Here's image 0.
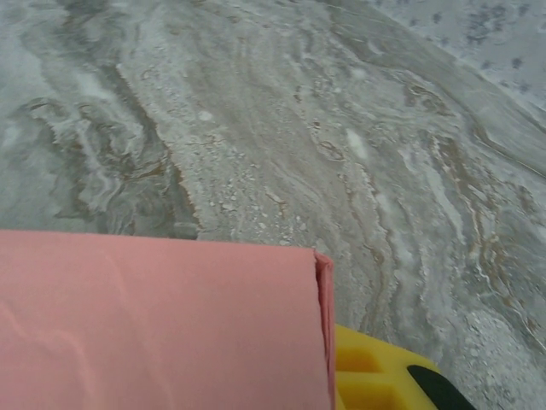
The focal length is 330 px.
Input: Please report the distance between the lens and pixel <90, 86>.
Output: The depth is 9.2 inches.
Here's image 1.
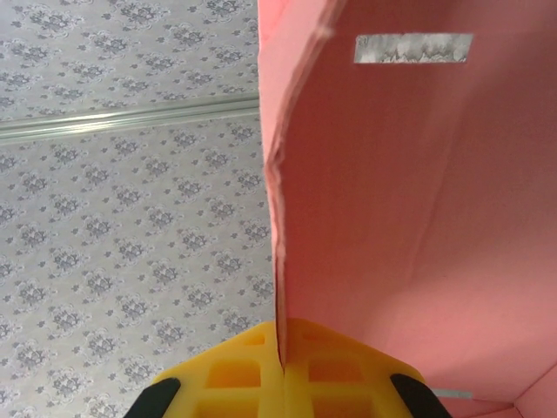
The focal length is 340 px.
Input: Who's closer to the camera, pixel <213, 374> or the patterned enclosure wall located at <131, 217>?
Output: Looks like pixel <213, 374>.
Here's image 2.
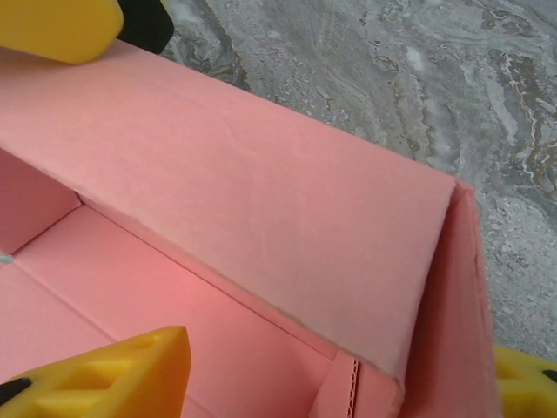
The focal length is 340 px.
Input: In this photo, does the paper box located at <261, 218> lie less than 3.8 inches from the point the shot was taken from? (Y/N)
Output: Y.
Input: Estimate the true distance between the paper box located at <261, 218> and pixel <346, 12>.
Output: 12.2 inches
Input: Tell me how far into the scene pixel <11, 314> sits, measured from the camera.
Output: Its depth is about 5.4 inches.
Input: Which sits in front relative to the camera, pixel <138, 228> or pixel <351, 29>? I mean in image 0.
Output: Closer: pixel <138, 228>
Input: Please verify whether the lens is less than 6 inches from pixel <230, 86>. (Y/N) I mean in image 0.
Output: N.
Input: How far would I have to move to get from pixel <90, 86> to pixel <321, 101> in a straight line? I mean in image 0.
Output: Approximately 6.9 inches.
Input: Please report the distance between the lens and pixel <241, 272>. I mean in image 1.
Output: About 27.0 inches from the camera.
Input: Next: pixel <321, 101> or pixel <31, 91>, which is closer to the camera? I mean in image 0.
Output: pixel <31, 91>
